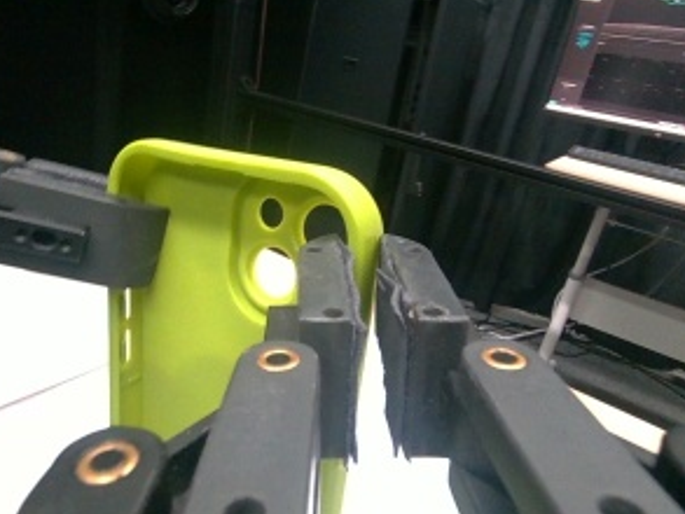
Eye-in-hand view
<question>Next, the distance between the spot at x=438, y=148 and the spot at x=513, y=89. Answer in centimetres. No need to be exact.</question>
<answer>96 cm</answer>
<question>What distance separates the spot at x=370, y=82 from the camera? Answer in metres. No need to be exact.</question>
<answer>1.65 m</answer>
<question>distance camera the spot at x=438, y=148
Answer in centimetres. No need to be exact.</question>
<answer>115 cm</answer>
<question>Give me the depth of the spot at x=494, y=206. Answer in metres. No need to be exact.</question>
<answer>2.09 m</answer>
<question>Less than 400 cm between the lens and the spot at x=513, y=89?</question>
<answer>yes</answer>
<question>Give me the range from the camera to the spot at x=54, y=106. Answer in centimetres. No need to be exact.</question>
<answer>114 cm</answer>
